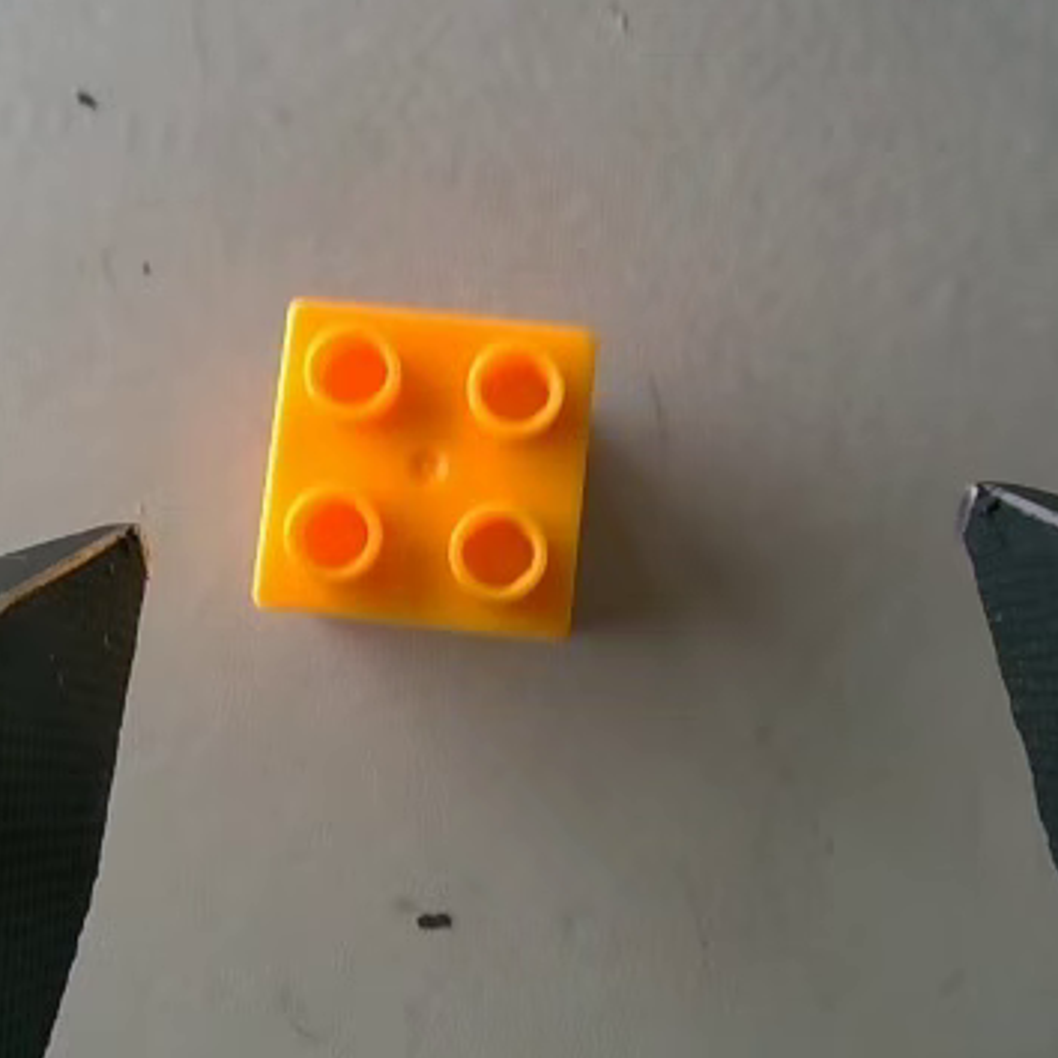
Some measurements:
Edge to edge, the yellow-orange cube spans 3cm.
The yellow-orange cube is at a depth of 11cm.
